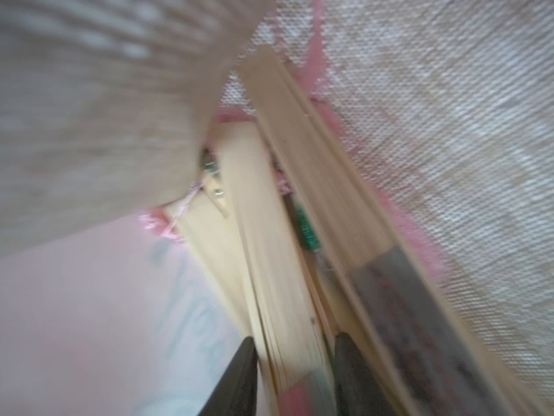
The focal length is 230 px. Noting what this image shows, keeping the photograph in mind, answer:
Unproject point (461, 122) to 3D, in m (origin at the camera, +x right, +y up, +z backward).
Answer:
(0.090, 0.039, -0.117)

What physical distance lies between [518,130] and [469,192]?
0.101ft

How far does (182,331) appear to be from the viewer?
13.2 cm

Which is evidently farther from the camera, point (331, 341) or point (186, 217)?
point (186, 217)

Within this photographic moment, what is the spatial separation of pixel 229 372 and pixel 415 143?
130mm

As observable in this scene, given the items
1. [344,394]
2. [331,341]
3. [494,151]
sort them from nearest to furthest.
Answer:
[344,394], [331,341], [494,151]

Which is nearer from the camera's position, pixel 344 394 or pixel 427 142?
pixel 344 394

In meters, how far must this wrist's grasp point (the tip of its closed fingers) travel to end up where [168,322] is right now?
0.075

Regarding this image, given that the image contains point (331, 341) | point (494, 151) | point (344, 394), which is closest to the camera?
point (344, 394)

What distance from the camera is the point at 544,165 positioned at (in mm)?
109

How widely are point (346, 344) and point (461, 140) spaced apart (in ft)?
0.349

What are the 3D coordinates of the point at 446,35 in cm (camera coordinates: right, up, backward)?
(8.0, 7.6, -11.4)

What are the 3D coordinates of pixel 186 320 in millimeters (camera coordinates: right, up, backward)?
(-53, -62, -134)

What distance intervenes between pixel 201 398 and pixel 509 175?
190mm

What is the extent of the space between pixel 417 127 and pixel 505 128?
0.116 ft

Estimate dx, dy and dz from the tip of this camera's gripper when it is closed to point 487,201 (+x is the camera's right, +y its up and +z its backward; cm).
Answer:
(10.1, 5.6, -2.4)

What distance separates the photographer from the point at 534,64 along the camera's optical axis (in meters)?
0.103

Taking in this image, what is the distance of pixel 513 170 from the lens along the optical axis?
0.371ft

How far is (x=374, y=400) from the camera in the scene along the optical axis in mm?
60

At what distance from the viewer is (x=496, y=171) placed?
0.115 m

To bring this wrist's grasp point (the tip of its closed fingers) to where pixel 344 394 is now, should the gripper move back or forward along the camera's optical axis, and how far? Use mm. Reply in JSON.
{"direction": "back", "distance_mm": 22}

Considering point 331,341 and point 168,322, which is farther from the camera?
point 168,322

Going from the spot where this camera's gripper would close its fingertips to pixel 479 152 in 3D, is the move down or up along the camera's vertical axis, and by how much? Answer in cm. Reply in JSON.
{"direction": "up", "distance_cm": 7.8}

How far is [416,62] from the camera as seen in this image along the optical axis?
121 mm

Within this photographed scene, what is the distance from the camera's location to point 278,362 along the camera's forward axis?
0.087 metres

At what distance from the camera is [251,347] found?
0.276 ft

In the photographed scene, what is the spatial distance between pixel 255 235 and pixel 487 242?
116mm
